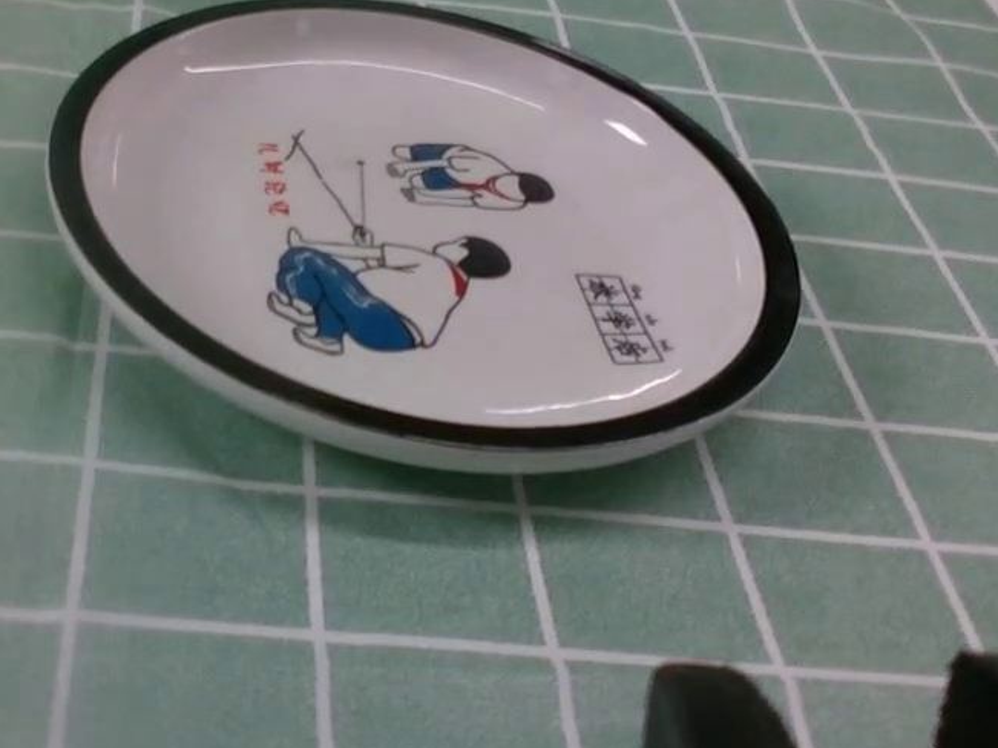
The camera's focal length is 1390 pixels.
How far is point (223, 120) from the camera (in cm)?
38.6
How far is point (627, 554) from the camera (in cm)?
30.5
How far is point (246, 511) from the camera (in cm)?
29.5
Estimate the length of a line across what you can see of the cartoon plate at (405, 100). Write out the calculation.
True size ≈ 18.7 cm
Opposite edges: (47, 152), (796, 322)
Apparent size = sqrt((796 - 47)^2 + (322 - 152)^2) = 768 px
